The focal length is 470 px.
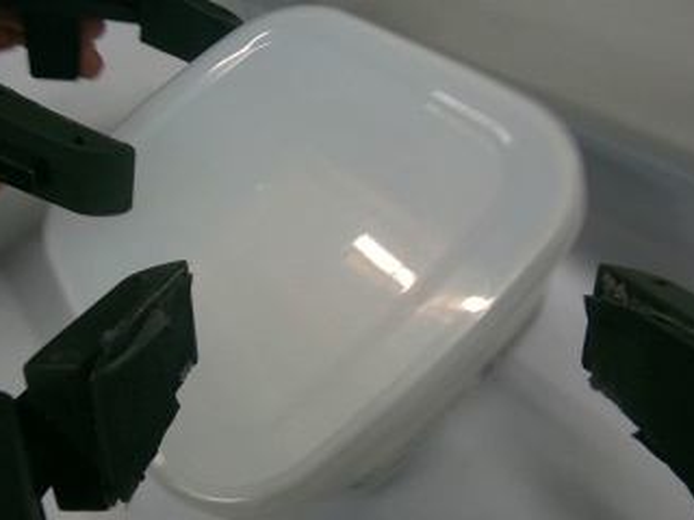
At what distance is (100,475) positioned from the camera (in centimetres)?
6.3

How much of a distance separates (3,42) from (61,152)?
0.332 feet

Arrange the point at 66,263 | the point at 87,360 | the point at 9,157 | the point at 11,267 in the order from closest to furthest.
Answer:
the point at 87,360 → the point at 9,157 → the point at 66,263 → the point at 11,267

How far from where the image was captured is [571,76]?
16.4 centimetres

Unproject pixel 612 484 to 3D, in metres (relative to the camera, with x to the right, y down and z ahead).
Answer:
(0.068, 0.058, 0.120)

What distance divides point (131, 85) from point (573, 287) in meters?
0.263

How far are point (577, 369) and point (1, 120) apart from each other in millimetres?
160

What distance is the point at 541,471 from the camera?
126 millimetres

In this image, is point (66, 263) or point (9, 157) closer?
point (9, 157)

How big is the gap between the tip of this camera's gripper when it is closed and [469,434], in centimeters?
5.5

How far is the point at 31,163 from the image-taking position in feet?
0.347

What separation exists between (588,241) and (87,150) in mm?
145

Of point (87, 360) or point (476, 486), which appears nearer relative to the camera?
point (87, 360)

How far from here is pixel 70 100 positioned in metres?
0.289

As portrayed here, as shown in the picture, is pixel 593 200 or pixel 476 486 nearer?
pixel 476 486

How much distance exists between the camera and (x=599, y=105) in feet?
0.511

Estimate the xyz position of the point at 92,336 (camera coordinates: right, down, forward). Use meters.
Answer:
(-0.036, 0.011, 0.067)

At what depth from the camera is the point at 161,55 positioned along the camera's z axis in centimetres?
28.4

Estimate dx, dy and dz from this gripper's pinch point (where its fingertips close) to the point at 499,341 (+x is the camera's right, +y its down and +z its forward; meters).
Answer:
(0.038, 0.017, 0.033)

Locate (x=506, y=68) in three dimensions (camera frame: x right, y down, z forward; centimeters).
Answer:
(6.0, -7.2, 17.6)

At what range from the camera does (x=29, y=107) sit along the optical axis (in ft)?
0.368

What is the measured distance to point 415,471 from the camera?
136 mm

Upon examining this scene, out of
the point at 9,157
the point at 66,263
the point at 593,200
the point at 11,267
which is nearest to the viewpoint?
the point at 9,157

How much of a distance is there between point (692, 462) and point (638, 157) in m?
0.116

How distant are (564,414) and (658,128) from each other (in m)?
0.093

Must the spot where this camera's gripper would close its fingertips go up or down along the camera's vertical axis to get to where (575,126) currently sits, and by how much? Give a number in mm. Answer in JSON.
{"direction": "up", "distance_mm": 55}

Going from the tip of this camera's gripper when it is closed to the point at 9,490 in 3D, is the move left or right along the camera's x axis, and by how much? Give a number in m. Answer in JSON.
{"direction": "left", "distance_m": 0.045}
